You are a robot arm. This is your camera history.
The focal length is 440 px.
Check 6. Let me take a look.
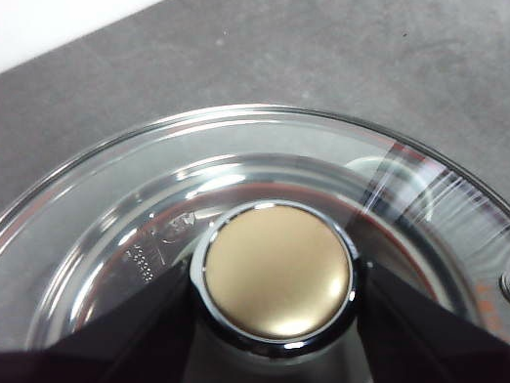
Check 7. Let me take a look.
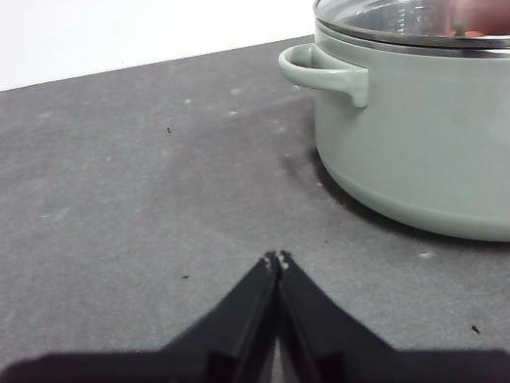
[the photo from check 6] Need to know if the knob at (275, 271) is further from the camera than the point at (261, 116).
no
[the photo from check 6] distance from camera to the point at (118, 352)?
3.2 inches
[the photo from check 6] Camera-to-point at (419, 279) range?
6.6 inches
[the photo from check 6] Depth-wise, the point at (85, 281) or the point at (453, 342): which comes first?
the point at (453, 342)
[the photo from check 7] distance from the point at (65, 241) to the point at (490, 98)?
12.7 inches
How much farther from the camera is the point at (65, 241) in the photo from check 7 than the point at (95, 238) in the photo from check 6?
7.4 inches
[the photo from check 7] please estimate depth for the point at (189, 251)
13.3 inches
